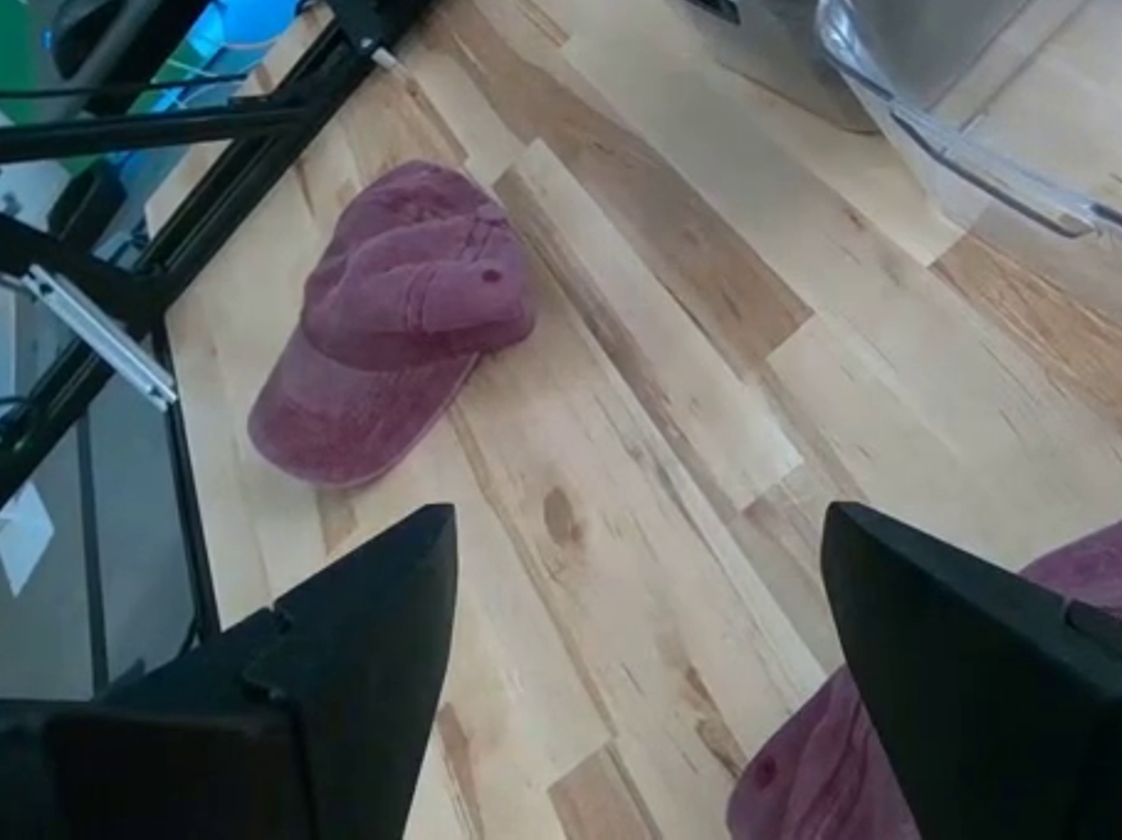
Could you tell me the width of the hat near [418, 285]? About 116 millimeters.
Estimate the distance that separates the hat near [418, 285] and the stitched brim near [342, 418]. About 97 millimeters, straight-line.
